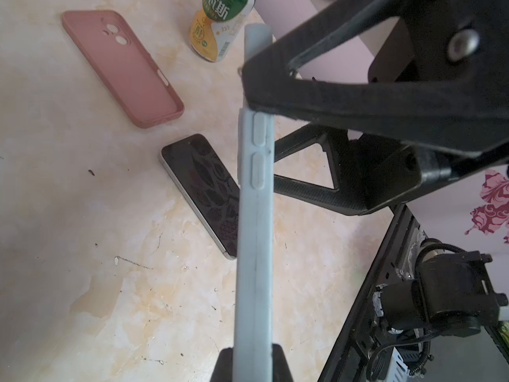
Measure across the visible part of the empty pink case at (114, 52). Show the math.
Actual size ≈ 16.0 cm
Edges: (84, 10), (165, 122)
Apparent size = √((165 - 84)² + (122 - 10)²) = 138 px
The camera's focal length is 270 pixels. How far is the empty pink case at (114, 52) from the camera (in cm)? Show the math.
Distance = focal length × actual size / apparent size = 270 × 16.0 / 138 = 31.3 cm
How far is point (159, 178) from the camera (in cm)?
29.5
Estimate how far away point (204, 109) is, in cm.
38.1
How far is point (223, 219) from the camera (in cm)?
31.6
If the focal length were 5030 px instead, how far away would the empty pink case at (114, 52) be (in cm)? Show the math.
Distance = focal length × actual size / apparent size = 5030 × 16.0 / 138 = 583.2 cm
